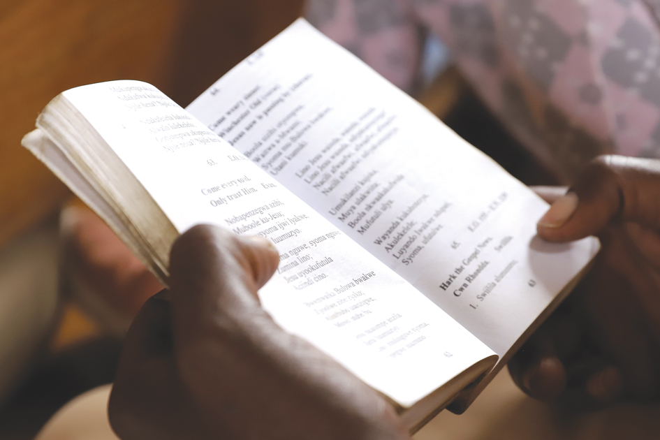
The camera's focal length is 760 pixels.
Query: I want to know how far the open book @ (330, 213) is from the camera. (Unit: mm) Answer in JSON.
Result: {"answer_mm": 242}
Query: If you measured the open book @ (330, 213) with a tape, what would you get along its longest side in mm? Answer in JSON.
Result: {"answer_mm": 165}
